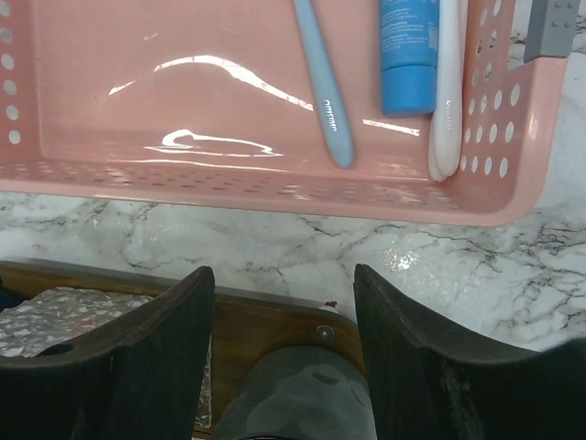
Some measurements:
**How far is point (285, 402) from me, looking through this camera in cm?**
17.3 centimetres.

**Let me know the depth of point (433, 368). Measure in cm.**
6.0 centimetres.

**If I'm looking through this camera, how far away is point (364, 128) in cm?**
23.1 centimetres.

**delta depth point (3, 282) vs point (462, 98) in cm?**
4.2 centimetres.

